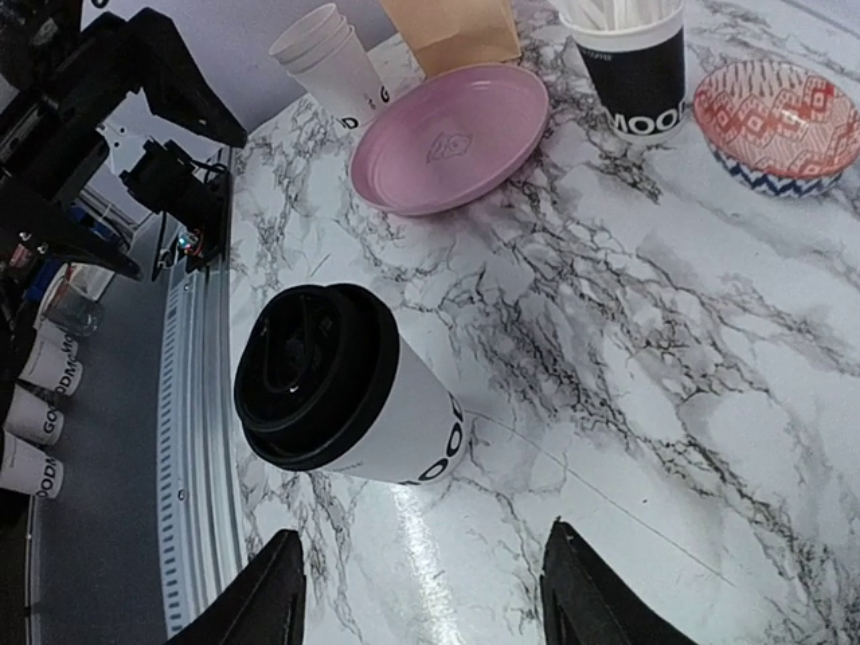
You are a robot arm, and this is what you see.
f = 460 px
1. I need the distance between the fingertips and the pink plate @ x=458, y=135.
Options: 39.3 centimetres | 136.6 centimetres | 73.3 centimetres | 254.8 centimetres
39.3 centimetres
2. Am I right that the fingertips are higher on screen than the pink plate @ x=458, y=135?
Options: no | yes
no
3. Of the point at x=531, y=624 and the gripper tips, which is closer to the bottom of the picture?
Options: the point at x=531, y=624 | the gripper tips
the point at x=531, y=624
